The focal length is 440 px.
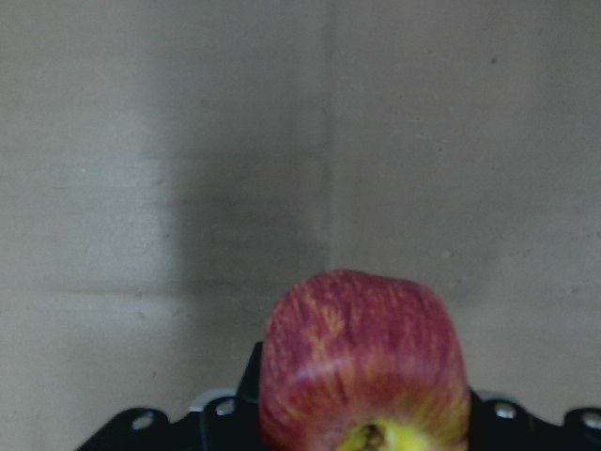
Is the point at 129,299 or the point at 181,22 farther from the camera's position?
the point at 129,299

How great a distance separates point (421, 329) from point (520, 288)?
92 millimetres

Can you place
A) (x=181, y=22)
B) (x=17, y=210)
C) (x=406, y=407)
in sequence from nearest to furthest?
1. (x=406, y=407)
2. (x=181, y=22)
3. (x=17, y=210)

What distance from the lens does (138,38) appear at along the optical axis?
16.9 cm

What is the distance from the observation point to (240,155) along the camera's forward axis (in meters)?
0.180

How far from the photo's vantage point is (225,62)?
0.557ft

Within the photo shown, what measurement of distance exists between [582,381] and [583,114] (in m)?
0.122

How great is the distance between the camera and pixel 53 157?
0.609ft

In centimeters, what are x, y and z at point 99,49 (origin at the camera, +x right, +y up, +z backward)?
(-8.2, 6.9, -17.1)

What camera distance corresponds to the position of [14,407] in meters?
0.224

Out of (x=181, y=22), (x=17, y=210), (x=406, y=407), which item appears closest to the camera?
(x=406, y=407)

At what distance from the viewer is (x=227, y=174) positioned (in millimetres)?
182

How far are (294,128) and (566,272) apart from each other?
13.0cm

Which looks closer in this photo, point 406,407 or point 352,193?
point 406,407

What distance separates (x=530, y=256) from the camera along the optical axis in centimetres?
18.5

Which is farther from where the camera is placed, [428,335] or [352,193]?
[352,193]

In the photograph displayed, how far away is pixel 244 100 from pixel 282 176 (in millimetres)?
33

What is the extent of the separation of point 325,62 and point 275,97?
0.076 ft

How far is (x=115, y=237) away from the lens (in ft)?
0.637

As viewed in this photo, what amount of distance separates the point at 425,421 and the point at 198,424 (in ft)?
0.185

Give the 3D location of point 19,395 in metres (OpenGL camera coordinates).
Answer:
(-0.148, -0.086, -0.222)

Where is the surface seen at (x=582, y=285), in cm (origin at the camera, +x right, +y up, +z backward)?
(11.8, -2.6, -18.8)

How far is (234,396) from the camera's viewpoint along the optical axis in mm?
114
